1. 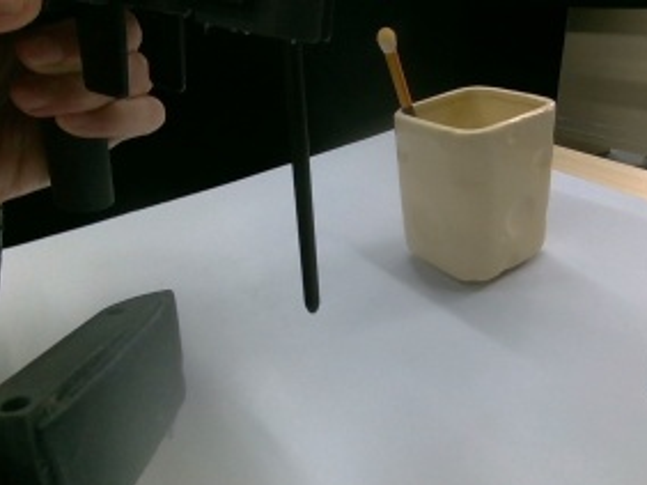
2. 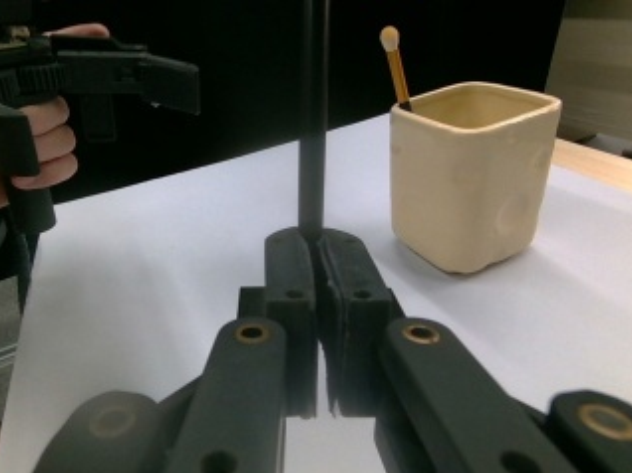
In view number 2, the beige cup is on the right.
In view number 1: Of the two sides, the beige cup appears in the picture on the right.
